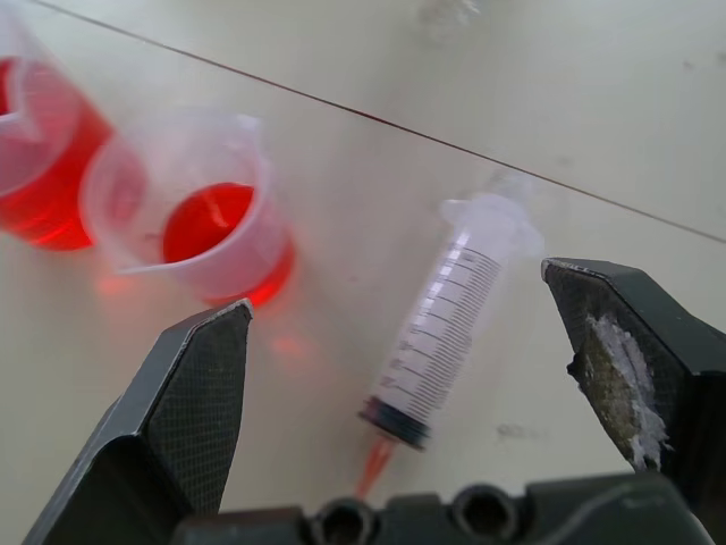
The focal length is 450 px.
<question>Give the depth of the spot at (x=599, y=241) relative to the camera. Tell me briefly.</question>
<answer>Looking through the camera, the spot at (x=599, y=241) is about 26.8 cm away.</answer>
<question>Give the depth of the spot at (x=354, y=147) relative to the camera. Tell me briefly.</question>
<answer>Looking through the camera, the spot at (x=354, y=147) is about 29.1 cm away.</answer>
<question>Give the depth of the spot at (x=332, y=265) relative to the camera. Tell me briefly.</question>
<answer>Looking through the camera, the spot at (x=332, y=265) is about 25.5 cm away.</answer>
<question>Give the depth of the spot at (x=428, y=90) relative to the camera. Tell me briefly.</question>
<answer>Looking through the camera, the spot at (x=428, y=90) is about 30.8 cm away.</answer>
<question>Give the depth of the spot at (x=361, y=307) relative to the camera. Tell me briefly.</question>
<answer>Looking through the camera, the spot at (x=361, y=307) is about 24.3 cm away.</answer>
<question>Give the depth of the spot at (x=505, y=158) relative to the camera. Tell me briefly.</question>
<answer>Looking through the camera, the spot at (x=505, y=158) is about 28.8 cm away.</answer>
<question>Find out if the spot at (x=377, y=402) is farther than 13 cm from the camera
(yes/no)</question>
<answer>Yes</answer>
